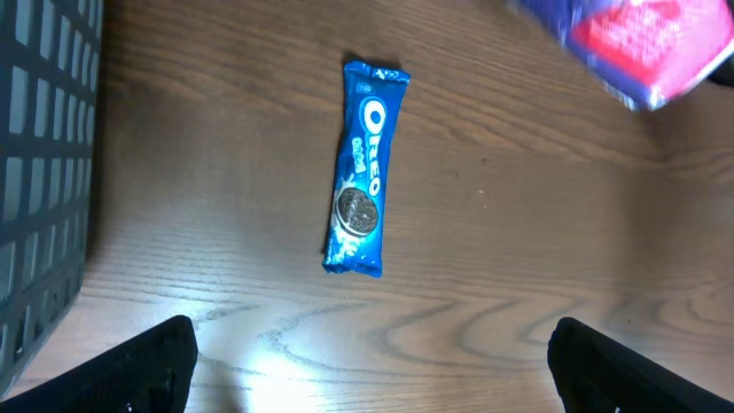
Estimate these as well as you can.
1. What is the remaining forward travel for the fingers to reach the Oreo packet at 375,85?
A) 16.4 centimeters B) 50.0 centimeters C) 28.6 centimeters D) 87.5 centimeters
C
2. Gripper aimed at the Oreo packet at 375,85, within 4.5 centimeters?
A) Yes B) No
A
